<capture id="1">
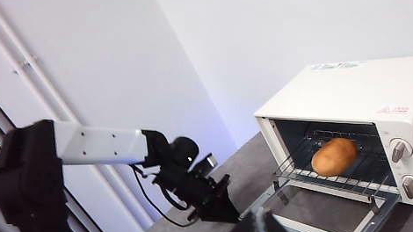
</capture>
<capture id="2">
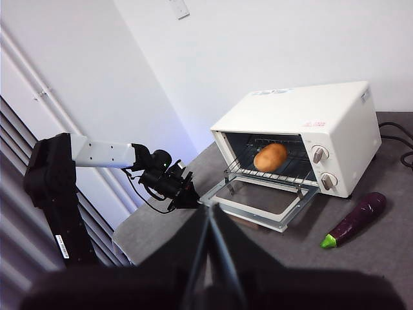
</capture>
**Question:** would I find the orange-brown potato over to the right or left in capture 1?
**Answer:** right

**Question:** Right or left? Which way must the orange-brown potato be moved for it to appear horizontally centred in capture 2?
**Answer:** left

